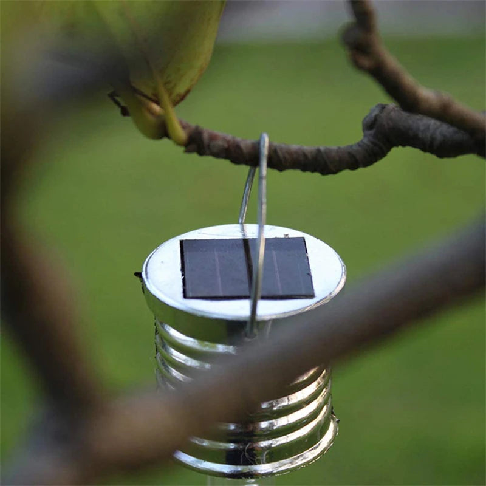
Guess how far the silver metal lid is from the lens. I need it in centimeters. Number only.
30.1

whether the metal hook at (262, 226) is farther from the viewer than the surface at (90, 102)
(Y/N)
Y

From the camera, how far is the solar light (centimeters)? Number only.
30.1

